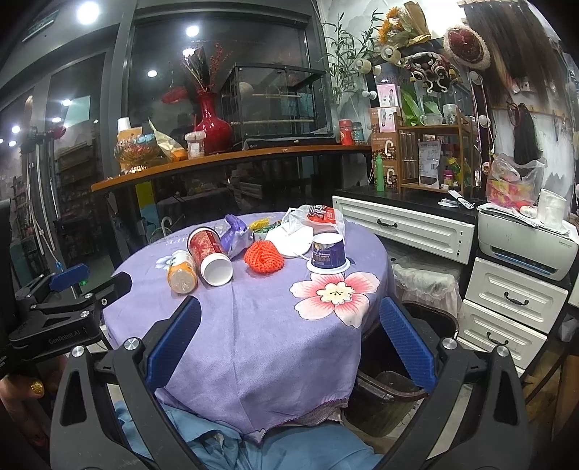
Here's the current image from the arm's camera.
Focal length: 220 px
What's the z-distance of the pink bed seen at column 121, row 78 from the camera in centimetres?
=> no pink bed in view
